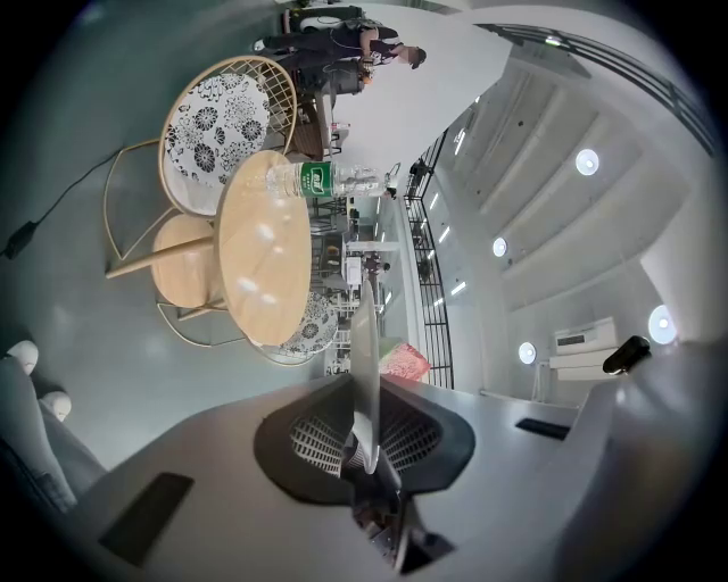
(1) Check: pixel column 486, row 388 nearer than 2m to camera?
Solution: Nope
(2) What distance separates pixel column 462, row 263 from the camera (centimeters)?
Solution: That's 486.4cm.
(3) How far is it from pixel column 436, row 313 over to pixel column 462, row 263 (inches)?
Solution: Straight line: 70.4in.
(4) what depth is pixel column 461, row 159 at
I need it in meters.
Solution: That's 4.443m.
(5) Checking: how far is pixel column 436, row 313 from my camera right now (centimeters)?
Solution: Pixel column 436, row 313 sits about 477.4cm away.
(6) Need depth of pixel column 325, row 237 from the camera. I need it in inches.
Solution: Depth: 97.1in.
